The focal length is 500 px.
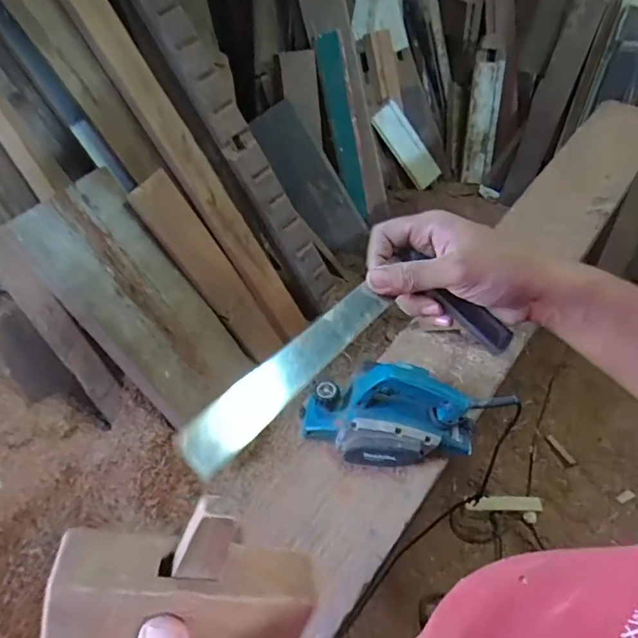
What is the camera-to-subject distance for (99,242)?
3.425 ft

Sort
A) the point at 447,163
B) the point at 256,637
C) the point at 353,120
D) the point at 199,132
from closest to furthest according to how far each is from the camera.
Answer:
the point at 256,637
the point at 199,132
the point at 353,120
the point at 447,163

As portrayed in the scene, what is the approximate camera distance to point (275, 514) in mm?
726

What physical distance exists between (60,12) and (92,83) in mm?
129

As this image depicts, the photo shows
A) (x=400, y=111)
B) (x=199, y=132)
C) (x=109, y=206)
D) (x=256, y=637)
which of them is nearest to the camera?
(x=256, y=637)

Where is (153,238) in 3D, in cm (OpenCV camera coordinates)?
(-38.0, -18.4, 114.5)

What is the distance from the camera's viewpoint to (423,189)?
2.29 meters

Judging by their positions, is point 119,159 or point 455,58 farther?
point 455,58

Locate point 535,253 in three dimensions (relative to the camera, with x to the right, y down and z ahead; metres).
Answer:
(0.467, -0.141, 1.077)

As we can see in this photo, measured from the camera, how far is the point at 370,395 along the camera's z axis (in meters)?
0.73

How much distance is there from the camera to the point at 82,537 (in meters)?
0.21

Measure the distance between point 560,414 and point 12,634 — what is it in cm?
156.0

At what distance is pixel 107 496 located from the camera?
112.2 centimetres

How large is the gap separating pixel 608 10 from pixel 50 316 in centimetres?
201.9

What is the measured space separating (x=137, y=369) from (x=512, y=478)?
1.08 metres

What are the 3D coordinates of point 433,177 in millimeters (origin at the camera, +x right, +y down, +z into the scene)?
(524, -650, 2288)

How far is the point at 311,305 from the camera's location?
1.51 metres

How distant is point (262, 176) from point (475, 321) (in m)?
1.02

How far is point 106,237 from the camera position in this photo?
3.467ft

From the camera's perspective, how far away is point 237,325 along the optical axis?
1325 mm

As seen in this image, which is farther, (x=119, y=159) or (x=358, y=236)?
(x=358, y=236)

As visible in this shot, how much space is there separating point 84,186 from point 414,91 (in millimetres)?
1713

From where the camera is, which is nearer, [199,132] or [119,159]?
[119,159]
